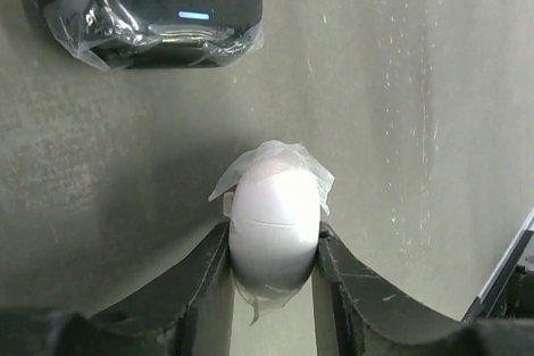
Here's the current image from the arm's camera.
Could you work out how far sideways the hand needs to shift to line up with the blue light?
2 cm left
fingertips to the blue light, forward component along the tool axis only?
2 cm
